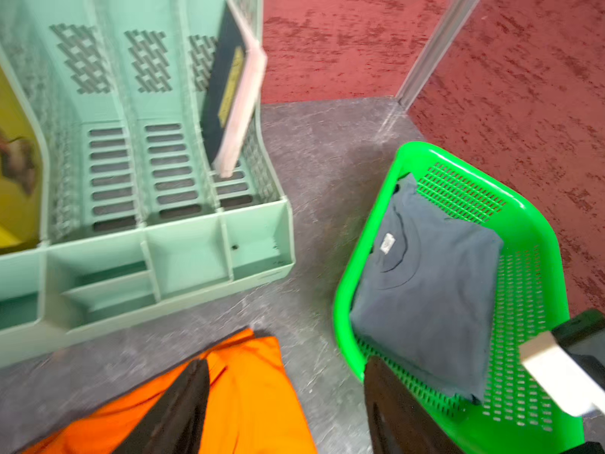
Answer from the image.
What depth would a depth sensor at the camera report for the green basket @ (538,220)? Answer in a sentence.
Answer: From where the picture was taken, the green basket @ (538,220) is about 0.429 metres away.
Guess how far the spot at (242,433) is from the lens. Answer in a sentence.
Answer: In this image, the depth of the spot at (242,433) is roughly 0.256 metres.
In the actual world, the green basket @ (538,220) is how far from the dark book @ (228,89)? Answer in a sentence.
Answer: distance from the green basket @ (538,220) to the dark book @ (228,89) is roughly 0.504 metres
Which lies at a shorter distance from the camera: the slate grey-blue folded t-shirt @ (432,290) or the dark book @ (228,89)? Answer in a sentence.
Answer: Of the dark book @ (228,89) and the slate grey-blue folded t-shirt @ (432,290), the one nearer the lens is the dark book.
